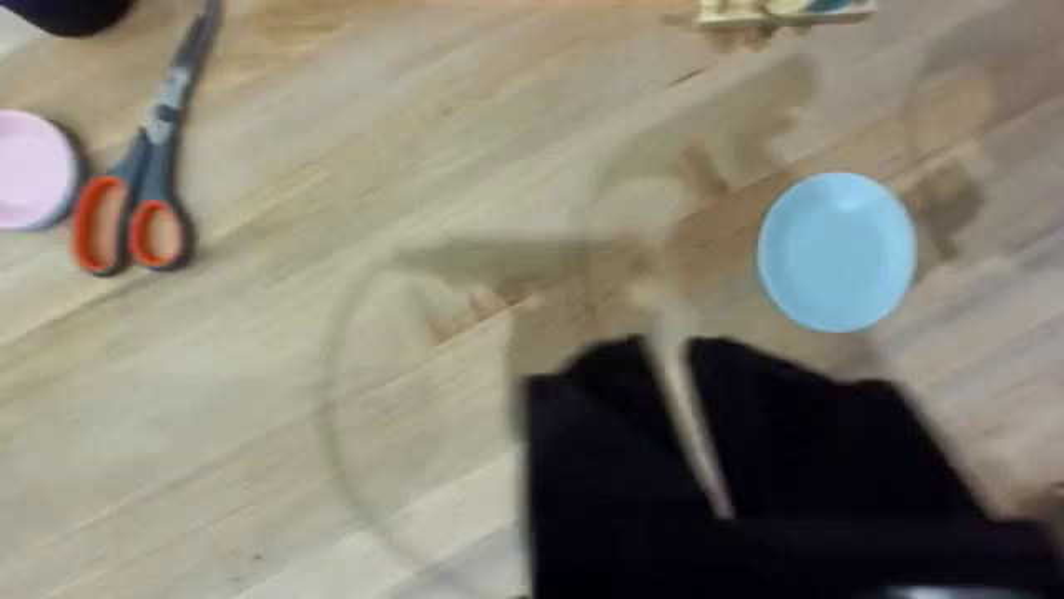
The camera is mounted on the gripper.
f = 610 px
Where along the depth axis is the pink dish at (34, 170), counting from the camera (centimeters)?
Answer:
41.3
What's the actual width across the blue plate at (838, 250) (centimeters)?
Answer:
11.7
What's the range from the camera to the blue plate at (838, 250) (centimeters)?
Answer:
43.8
